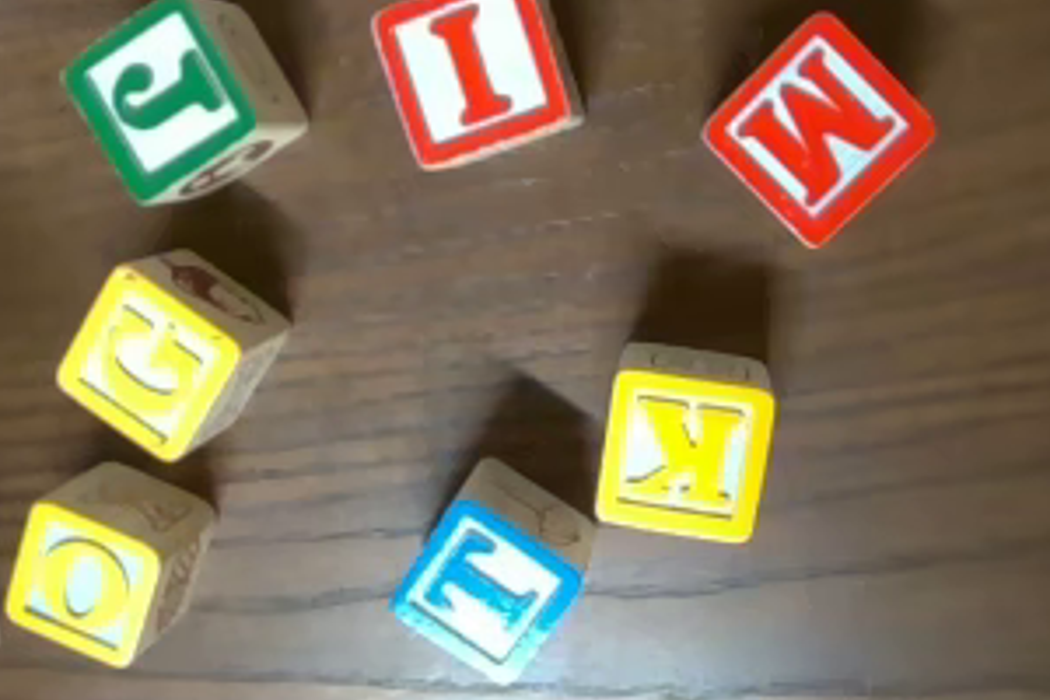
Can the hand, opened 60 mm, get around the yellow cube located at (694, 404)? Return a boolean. true
